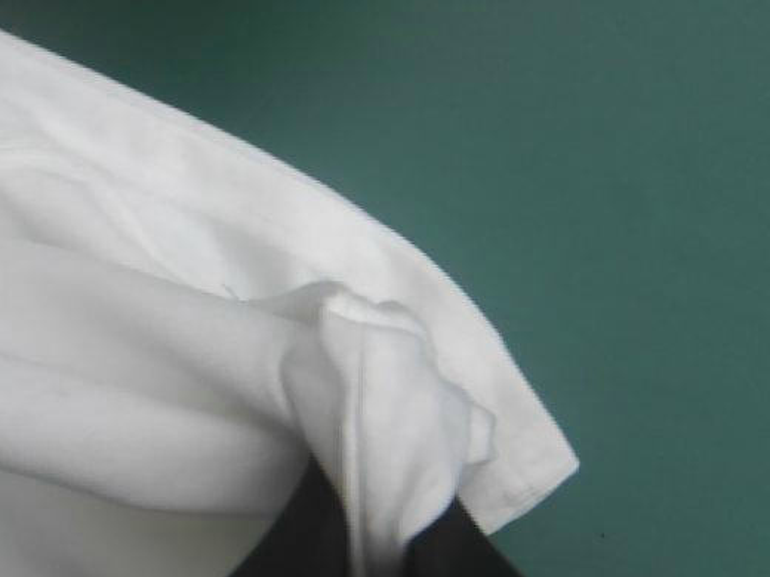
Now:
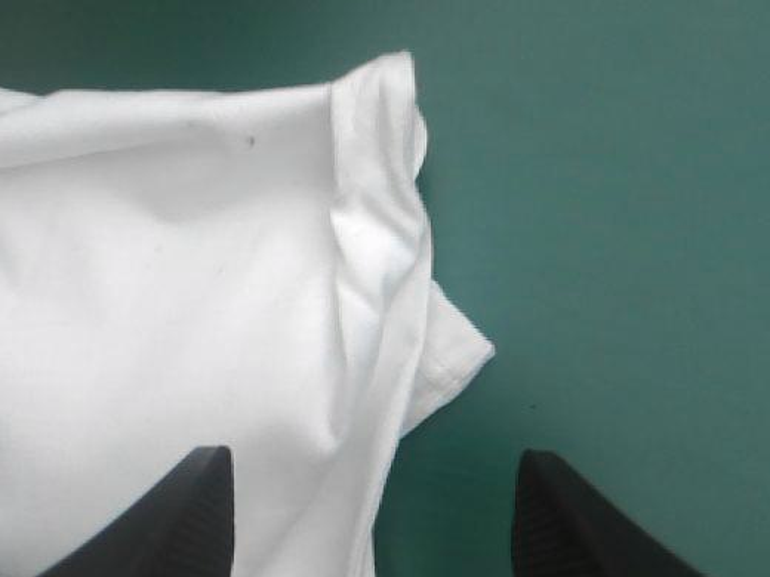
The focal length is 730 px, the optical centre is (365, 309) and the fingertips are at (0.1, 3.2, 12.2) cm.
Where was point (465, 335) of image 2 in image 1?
[555, 449]
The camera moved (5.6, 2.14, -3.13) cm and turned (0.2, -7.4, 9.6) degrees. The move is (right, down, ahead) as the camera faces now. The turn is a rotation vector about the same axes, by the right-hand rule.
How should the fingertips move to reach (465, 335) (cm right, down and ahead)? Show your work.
In image 1: (555, 449)
Lens distortion: small
With the camera's turn undone = (555, 449) rotated by (-0.2, 7.4, -9.6) degrees = (682, 415)
Parallax in x = 682 − 465 = 217 px
Pixels from centre = 682 − 365 = 317 px
Depth = (focal length × move right − pixels from centre × move ahead) / parallax = (730 × 5.6 − 317 × (-3.13)) / 217 = (4088 − (-992.21)) / 217 = 5080.21 / 217 = 23.4 cm
Right of the camera = (x − centre x) × depth / focal length = (465 − 365) × 23.4 / 730 = 3.2 cm
Down from the camera = (y − centre y) × depth / focal length = (335 − 309) × 23.4 / 730 = 0.8 cm
Offset = (right, down, depth) − fingertips = (3.2, 0.8, 23.4) − (0.1, 3.2, 12.2) = (3.1, -2.4, 11.2) cm
Between the fingers? no
